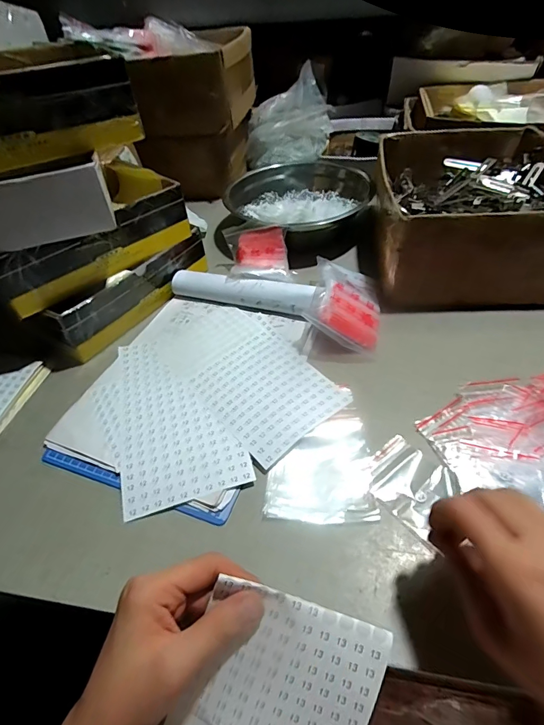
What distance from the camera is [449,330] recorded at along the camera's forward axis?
0.509m

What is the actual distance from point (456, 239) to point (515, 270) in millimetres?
88

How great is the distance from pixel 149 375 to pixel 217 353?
0.085 meters

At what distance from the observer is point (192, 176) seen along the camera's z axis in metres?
0.781

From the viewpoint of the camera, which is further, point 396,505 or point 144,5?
point 144,5

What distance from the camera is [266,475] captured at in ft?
1.234

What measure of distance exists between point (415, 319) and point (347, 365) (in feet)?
0.425

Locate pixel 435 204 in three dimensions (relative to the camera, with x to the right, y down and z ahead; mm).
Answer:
(263, -254, 638)

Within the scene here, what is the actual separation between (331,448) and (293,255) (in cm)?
35.8

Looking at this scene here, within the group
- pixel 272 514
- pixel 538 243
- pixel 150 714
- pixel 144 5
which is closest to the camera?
pixel 150 714

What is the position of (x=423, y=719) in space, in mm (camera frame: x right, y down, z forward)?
(131, 309, 342)

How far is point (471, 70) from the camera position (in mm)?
774

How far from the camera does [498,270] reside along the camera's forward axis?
0.488m

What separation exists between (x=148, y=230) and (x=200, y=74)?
37.1 cm

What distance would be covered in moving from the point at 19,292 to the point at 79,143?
171mm

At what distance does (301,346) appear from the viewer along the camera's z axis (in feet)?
1.608

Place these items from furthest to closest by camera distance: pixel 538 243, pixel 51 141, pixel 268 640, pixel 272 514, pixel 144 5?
pixel 144 5 > pixel 538 243 > pixel 51 141 > pixel 272 514 > pixel 268 640

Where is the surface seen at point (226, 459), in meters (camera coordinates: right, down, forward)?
(-0.045, 0.095, 0.386)

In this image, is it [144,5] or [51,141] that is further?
[144,5]

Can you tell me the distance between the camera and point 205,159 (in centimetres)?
77.1

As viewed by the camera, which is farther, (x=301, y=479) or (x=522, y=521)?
(x=301, y=479)

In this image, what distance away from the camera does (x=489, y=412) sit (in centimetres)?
40.4

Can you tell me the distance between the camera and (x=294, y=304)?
0.511 m
